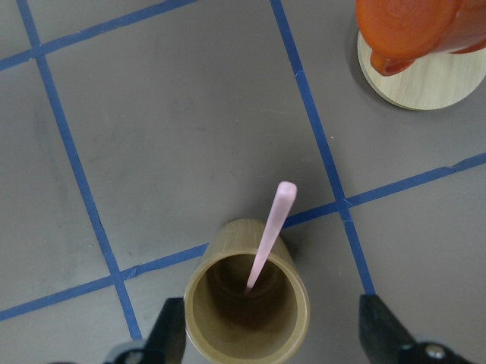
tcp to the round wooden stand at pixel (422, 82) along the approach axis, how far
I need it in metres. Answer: About 0.180 metres along the axis.
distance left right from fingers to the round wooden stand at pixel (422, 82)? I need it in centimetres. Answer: 15.4 centimetres to the right, approximately.
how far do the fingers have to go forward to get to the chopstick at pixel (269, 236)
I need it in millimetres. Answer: The chopstick at pixel (269, 236) is 25 millimetres ahead.
